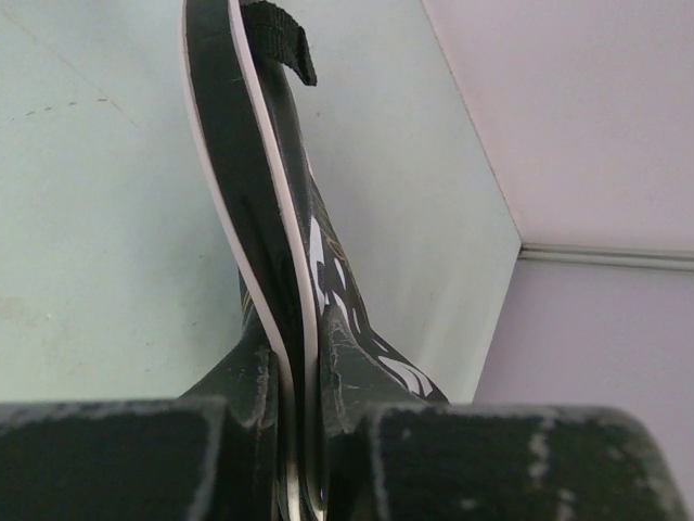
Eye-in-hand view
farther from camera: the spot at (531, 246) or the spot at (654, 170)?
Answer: the spot at (531, 246)
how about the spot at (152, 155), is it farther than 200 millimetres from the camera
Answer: yep
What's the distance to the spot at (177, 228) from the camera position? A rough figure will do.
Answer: 345 millimetres
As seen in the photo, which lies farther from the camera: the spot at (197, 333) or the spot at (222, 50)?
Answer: the spot at (197, 333)
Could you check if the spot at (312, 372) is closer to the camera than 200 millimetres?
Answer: yep
